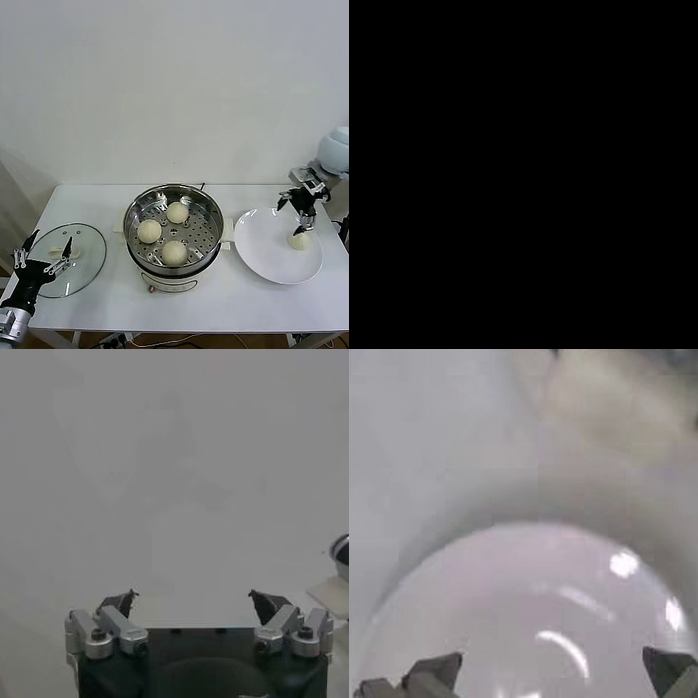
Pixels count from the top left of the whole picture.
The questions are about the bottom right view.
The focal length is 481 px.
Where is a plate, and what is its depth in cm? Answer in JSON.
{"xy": [510, 609], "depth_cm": 44.2}
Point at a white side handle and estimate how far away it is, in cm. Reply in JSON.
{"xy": [624, 390], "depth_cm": 25.4}
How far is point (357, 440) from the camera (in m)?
0.435
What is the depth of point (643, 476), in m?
0.462
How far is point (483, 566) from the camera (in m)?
0.429
